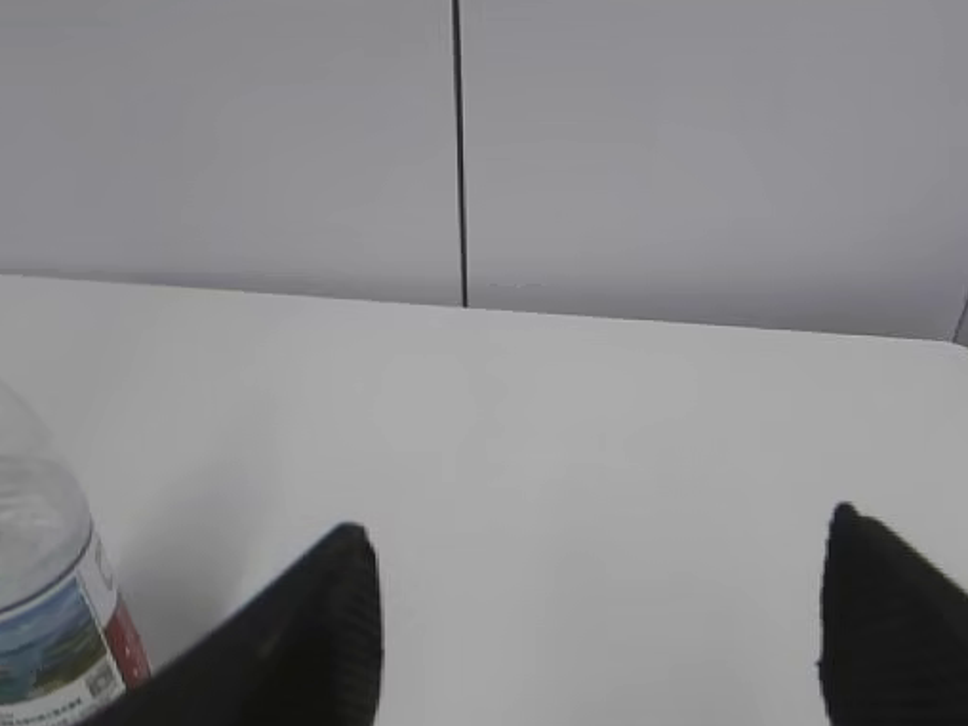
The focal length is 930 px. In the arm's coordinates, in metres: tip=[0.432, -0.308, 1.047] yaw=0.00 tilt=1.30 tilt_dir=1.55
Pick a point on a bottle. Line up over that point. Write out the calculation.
Bottle: at (54, 622)
Spot straight below the gripper: below the picture
Gap right in the picture ~ -0.166 m
Gap up in the picture ~ 0.122 m
Picture right, in the arm's axes = (cos(yaw), sin(yaw)) = (cos(0.00), sin(0.00)) = (1.000, 0.000)
Picture up, in the arm's axes = (-sin(yaw), cos(yaw)) = (0.000, 1.000)
Move = gap right * picture right + gap up * picture up = -0.166 * (1.000, 0.000) + 0.122 * (0.000, 1.000) = (-0.166, 0.122) m
New position = tip + move = (0.432, -0.308) + (-0.166, 0.122) = (0.266, -0.186) m
Distance to move = sqrt((-0.166)**2 + 0.122**2) = 0.206 m
Lined up already (within 0.02 m)? 0.206 >= 0.02, so no
